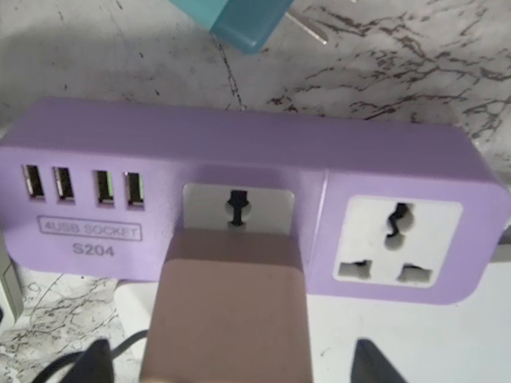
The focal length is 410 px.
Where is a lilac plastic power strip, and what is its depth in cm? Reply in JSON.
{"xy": [327, 158], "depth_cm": 11.9}
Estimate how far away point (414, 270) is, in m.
0.135
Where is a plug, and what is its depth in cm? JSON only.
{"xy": [226, 353], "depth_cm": 9.5}
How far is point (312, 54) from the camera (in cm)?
13.6
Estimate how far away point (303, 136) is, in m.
0.129
